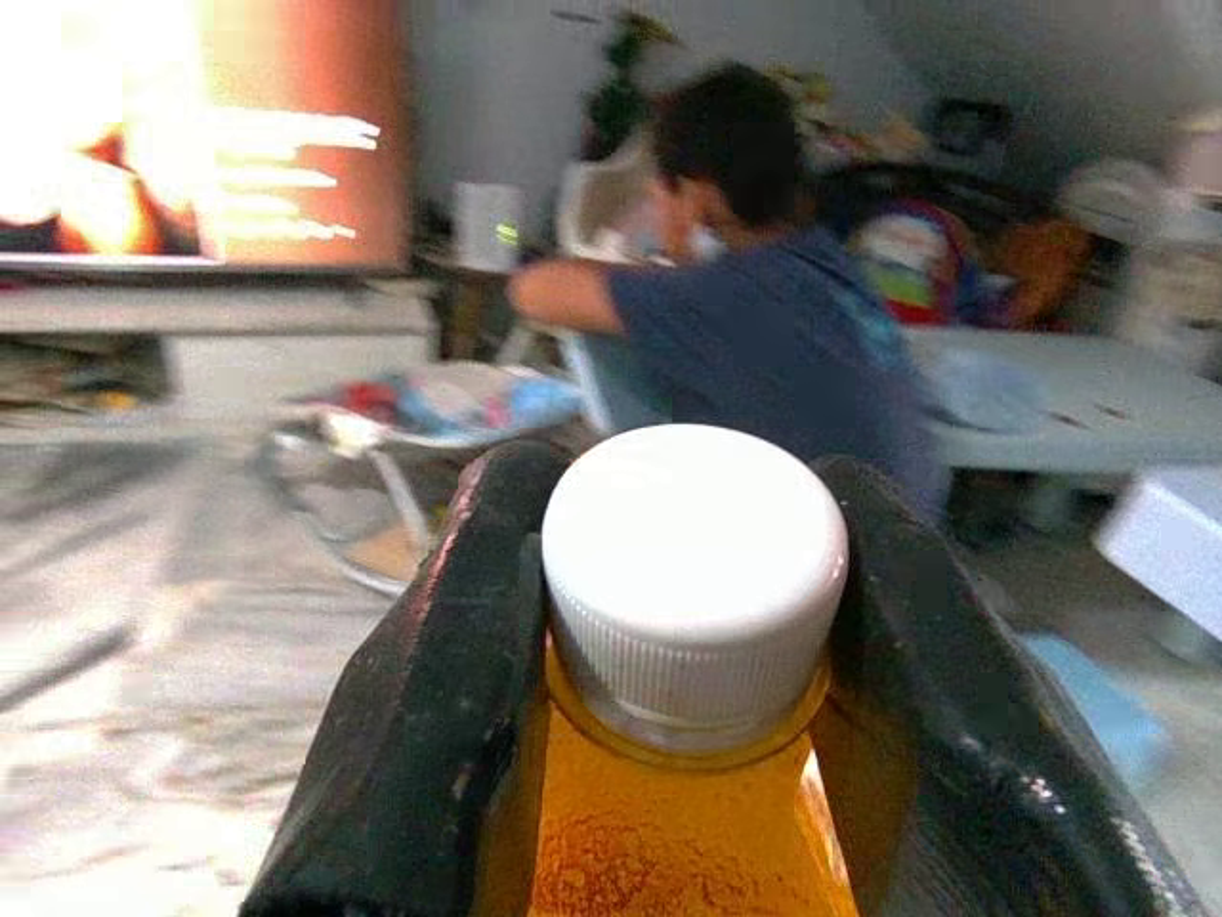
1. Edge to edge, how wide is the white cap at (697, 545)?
Around 2.5cm, I'd say.
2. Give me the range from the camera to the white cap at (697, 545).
6.7cm or so.
